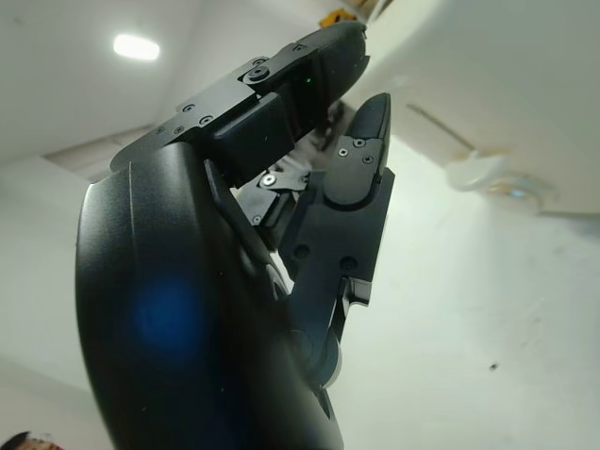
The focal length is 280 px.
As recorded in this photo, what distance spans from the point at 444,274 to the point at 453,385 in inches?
3.55

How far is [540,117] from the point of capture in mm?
125

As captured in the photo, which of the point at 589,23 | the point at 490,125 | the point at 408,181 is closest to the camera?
the point at 589,23

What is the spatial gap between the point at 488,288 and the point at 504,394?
7.1 cm

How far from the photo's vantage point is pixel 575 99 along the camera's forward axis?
117 mm

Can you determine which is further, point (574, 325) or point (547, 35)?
point (574, 325)

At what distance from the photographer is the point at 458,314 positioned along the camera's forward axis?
230mm

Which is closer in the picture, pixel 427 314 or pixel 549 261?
pixel 549 261

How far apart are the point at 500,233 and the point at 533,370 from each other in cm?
10.0

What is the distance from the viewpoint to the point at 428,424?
0.216 meters

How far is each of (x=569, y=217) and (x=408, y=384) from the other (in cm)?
17.7

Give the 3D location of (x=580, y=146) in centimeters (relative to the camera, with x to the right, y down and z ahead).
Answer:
(13.1, -3.6, 13.0)

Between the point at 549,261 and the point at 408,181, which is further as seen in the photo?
the point at 408,181

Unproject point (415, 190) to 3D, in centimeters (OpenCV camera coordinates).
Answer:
(14.3, -4.3, 35.0)

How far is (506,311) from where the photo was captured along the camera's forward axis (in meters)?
0.198

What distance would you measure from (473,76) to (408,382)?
238mm

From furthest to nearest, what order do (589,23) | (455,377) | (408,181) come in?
(408,181), (455,377), (589,23)

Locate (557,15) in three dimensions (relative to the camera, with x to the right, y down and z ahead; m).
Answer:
(0.094, -0.076, 0.098)

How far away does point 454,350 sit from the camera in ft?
0.724

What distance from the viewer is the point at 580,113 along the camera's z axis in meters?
0.120

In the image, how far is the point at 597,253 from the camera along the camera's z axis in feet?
0.544

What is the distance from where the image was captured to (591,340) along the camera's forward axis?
15.2 centimetres

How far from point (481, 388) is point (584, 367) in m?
0.062
